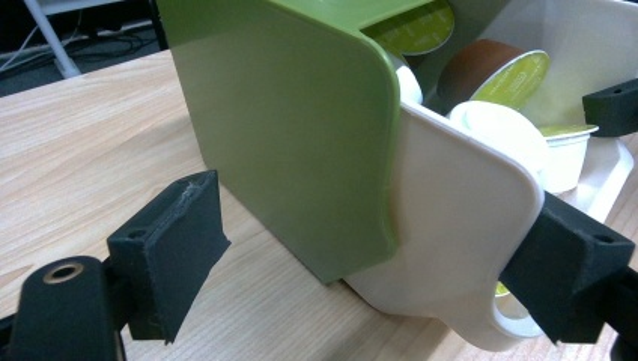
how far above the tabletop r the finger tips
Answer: 73 mm
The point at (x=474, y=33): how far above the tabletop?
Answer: 91 mm
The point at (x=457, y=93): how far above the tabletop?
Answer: 73 mm
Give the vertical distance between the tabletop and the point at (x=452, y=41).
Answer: 84 mm
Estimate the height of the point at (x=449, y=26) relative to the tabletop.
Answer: 93 mm
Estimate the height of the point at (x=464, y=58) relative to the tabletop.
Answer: 85 mm
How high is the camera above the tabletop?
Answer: 161 mm
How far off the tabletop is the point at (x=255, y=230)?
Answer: 0 mm
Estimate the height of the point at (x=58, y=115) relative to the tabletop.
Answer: 0 mm
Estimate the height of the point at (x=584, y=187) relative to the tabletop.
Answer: 44 mm
